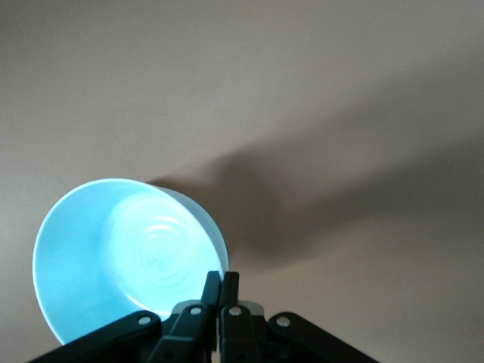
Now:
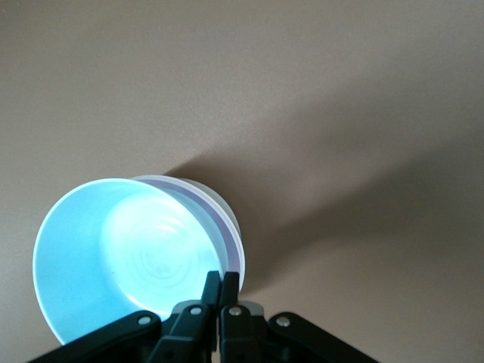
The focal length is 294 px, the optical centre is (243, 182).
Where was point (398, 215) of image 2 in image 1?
[323, 240]
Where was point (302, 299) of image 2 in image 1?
[246, 294]
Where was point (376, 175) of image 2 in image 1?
[308, 208]
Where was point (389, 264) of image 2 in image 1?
[313, 275]
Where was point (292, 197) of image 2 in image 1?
[244, 216]
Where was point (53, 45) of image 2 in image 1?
[65, 75]
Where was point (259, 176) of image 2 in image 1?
[219, 197]
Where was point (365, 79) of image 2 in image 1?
[305, 133]
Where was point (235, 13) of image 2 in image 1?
[209, 69]
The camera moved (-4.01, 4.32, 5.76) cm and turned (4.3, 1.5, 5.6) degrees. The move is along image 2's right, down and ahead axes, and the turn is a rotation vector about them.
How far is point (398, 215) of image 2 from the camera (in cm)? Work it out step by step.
In image 1: (323, 240)
Lens distortion: small
Without the rotation = (323, 240) rotated by (-4.3, -1.5, -5.6) degrees = (322, 255)
Disparity in x = 322 − 398 = -76 px
Pixels from centre = 322 − 243 = 79 px
Depth = (focal length × move right − pixels from centre × move ahead) ÷ disparity = (294 × (-4.01) − 79 × 5.76) ÷ (-76) = (-1178.94 − 455.04) ÷ (-76) = -1633.98 ÷ (-76) = 21.5 cm
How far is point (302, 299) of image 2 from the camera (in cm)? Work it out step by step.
In image 1: (246, 294)
Lens distortion: small
Without the rotation = (246, 294) rotated by (-4.3, -1.5, -5.6) degrees = (251, 319)
Disparity in x = 251 − 302 = -51 px
Pixels from centre = 251 − 243 = 8 px
Depth = (focal length × move right − pixels from centre × move ahead) ÷ disparity = (294 × (-4.01) − 8 × 5.76) ÷ (-51) = (-1178.94 − 46.08) ÷ (-51) = -1225.02 ÷ (-51) = 24.0 cm
